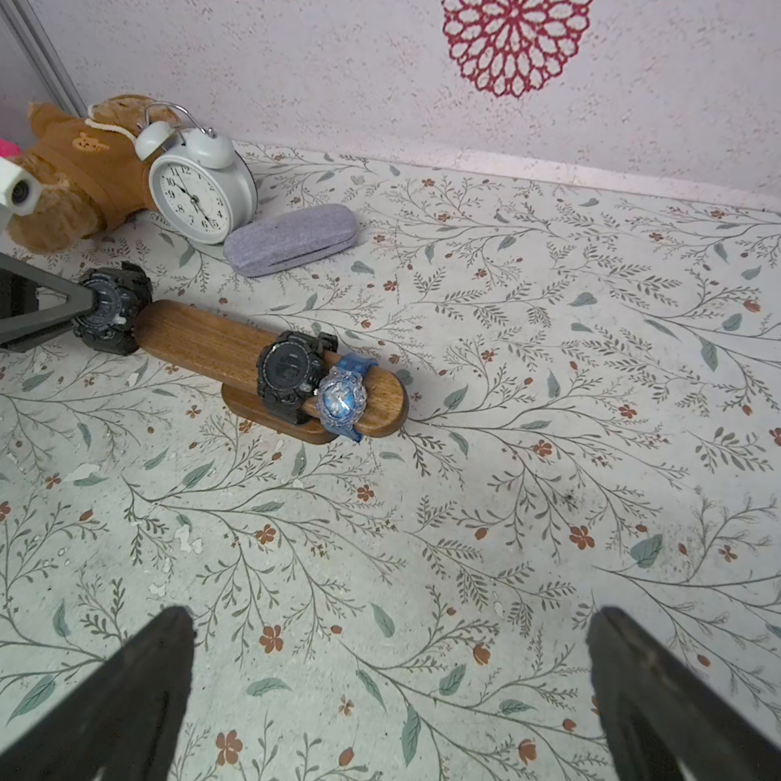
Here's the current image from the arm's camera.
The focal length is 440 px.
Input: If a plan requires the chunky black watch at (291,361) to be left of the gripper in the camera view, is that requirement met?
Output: Yes
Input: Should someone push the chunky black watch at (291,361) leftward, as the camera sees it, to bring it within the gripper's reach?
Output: No
